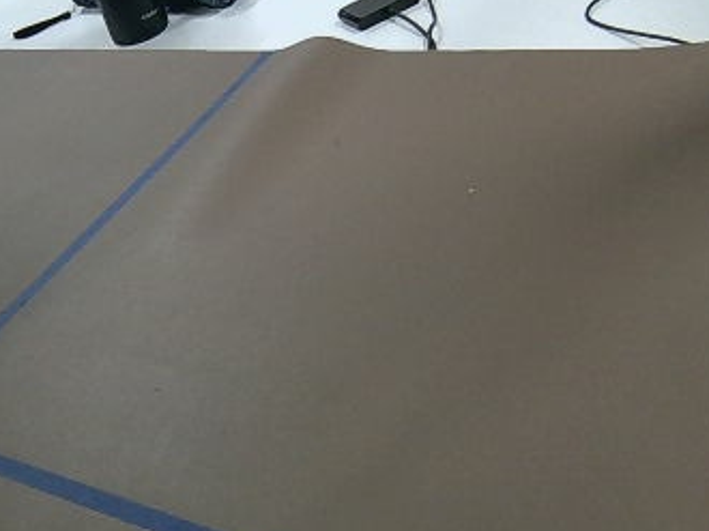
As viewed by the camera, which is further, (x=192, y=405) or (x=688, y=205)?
(x=688, y=205)

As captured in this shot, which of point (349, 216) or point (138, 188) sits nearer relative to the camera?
point (349, 216)

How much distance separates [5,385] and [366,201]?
0.735 ft

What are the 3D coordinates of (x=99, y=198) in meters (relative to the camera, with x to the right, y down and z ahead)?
(-0.169, -0.044, 0.646)

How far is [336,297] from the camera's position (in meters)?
0.509

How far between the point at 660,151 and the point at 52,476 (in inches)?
13.82

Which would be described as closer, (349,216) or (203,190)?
(349,216)

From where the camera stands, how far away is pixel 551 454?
15.83 inches

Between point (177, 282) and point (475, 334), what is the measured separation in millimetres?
179

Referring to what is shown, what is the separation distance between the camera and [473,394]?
435 millimetres

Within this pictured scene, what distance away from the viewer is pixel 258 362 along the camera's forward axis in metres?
0.482

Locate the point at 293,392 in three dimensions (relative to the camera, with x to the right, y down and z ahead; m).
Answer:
(-0.029, 0.059, 0.461)

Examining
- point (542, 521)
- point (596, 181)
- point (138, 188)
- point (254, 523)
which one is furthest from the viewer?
point (138, 188)

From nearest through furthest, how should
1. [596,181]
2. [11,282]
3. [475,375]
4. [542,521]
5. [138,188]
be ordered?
1. [542,521]
2. [475,375]
3. [596,181]
4. [11,282]
5. [138,188]

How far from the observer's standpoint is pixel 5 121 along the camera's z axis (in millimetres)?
779

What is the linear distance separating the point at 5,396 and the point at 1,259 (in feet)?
0.451

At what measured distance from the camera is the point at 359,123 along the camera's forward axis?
639 mm

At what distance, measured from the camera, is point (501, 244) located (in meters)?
0.510

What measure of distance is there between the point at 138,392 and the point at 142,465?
0.050 meters

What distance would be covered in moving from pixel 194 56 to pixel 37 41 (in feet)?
1.627

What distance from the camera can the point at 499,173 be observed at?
559mm

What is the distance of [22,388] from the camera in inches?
20.06

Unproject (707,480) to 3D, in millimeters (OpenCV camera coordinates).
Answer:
(128, 78, 377)
